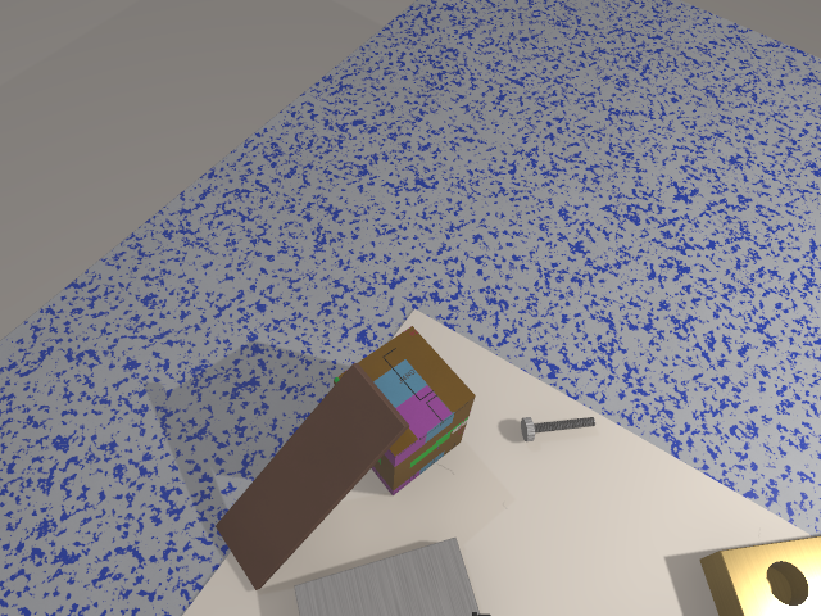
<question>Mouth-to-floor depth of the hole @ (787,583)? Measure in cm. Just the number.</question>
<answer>1.6</answer>
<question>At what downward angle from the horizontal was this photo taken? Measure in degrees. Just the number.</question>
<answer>59</answer>
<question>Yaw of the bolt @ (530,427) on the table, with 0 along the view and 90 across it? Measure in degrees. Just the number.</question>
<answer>78</answer>
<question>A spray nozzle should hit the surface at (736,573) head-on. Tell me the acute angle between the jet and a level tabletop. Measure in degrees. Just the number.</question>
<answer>89</answer>
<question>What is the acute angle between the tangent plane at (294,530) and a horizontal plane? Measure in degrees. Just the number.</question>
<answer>40</answer>
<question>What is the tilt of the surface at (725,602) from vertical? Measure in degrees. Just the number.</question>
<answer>0</answer>
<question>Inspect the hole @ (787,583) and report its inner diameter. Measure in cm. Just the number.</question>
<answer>2.2</answer>
